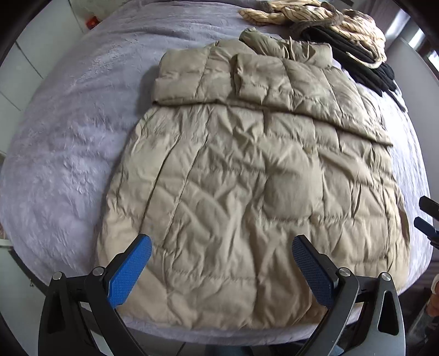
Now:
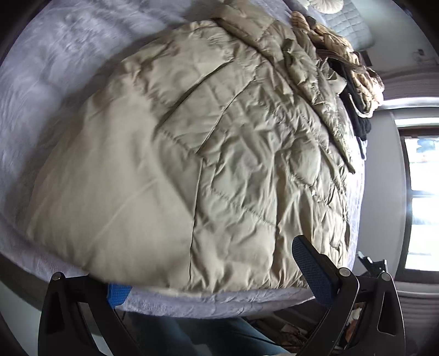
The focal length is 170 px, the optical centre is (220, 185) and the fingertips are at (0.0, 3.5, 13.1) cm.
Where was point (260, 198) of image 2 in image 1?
[217, 264]
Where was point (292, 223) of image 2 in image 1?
[277, 270]
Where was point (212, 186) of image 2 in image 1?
[172, 267]
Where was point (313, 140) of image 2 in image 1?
[296, 162]
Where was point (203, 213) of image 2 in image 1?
[170, 285]
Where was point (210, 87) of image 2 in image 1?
[161, 186]
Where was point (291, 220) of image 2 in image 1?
[275, 268]
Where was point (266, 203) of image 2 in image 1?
[229, 265]
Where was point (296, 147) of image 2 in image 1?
[268, 188]
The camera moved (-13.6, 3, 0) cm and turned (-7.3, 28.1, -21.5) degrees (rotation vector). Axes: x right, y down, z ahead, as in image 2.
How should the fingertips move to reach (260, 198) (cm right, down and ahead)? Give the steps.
Same point in image 1: (217, 264)
Lens distortion: small
Without the rotation = (217, 264) rotated by (7.3, -28.1, 21.5) degrees = (99, 227)
Disparity in x = 99 - 260 = -161 px
Pixels from centre = 99 - 220 = -121 px
Depth = (focal length * move right - pixels from centre * move ahead) / disparity = (170 * (-13.6) - (-121) * 0) / (-161) = (-2312 - 0) / (-161) = -2312 / (-161) = 14.4 cm
Right of the camera = (x - centre x) * depth / focal length = (260 - 220) * 14.4 / 170 = 3.4 cm
Down from the camera = (y - centre y) * depth / focal length = (198 - 185) * 14.4 / 170 = 1.1 cm
Offset = (right, down, depth) - fingertips = (3.4, 1.1, 14.4) - (0.0, 3.5, 13.1) = (3.4, -2.4, 1.3) cm
Between the fingers? no
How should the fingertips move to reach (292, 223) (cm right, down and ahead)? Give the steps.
Same point in image 1: (277, 270)
Lens distortion: noticeable, but triangulation still works here
Without the rotation = (277, 270) rotated by (7.3, -28.1, 21.5) degrees = (163, 243)
Disparity in x = 163 - 292 = -129 px
Pixels from centre = 163 - 220 = -57 px
Depth = (focal length * move right - pixels from centre * move ahead) / disparity = (170 * (-13.6) - (-57) * 0) / (-129) = (-2312 - 0) / (-129) = -2312 / (-129) = 17.9 cm
Right of the camera ~ 8.3 cm
Down from the camera ~ 4.4 cm
Offset = (right, down, depth) - fingertips = (8.3, 4.4, 17.9) - (0.0, 3.5, 13.1) = (8.3, 0.9, 4.8) cm
Between the fingers? no
